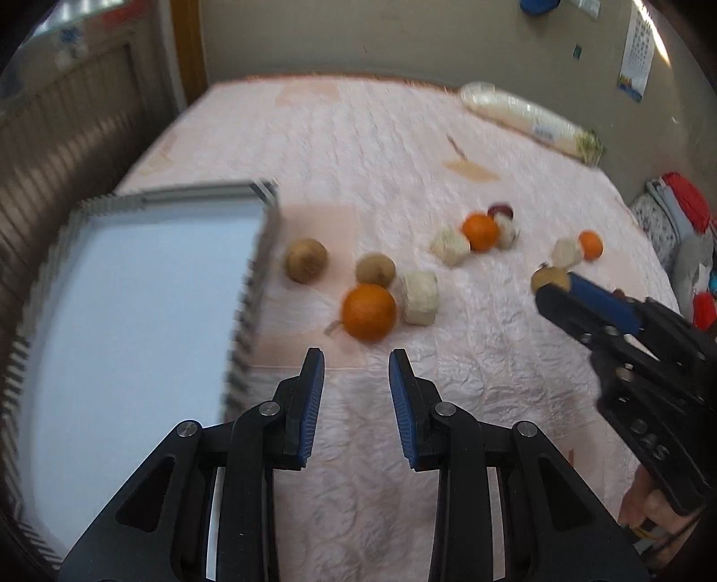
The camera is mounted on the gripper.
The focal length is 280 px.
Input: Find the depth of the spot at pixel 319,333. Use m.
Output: 0.165 m
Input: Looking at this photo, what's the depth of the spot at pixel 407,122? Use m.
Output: 0.333 m
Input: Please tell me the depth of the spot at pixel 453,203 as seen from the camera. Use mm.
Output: 243 mm
